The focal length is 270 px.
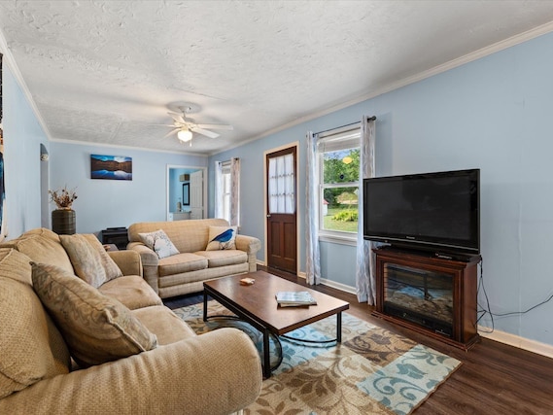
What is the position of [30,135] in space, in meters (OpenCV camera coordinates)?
(-2.84, -0.83, 2.95)

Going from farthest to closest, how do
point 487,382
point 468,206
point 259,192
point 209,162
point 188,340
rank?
point 209,162, point 259,192, point 468,206, point 487,382, point 188,340

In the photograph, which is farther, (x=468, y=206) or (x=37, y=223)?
(x=37, y=223)

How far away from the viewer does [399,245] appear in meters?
2.73

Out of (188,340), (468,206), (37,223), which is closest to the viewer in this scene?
(188,340)

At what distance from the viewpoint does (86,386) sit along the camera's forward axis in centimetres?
72

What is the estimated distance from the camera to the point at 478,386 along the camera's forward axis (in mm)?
1758

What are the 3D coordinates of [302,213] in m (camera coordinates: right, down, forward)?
(0.40, 0.09, 4.15)

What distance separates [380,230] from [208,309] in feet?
6.61

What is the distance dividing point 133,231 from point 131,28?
2485 mm

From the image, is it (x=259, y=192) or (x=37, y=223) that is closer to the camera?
(x=37, y=223)

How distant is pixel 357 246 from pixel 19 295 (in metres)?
3.03

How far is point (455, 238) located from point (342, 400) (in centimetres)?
157

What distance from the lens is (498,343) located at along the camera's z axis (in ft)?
7.54

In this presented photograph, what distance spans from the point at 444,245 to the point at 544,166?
0.92 metres

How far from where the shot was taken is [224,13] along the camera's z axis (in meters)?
1.77

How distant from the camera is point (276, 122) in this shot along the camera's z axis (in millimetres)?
4328

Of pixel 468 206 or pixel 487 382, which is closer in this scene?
pixel 487 382

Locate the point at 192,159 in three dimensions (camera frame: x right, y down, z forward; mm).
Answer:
(-2088, -1183, 6536)

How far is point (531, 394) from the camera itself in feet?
5.59

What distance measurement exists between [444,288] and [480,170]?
1.07 m

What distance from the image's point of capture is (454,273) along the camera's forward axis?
2.23m

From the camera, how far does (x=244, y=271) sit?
12.3ft
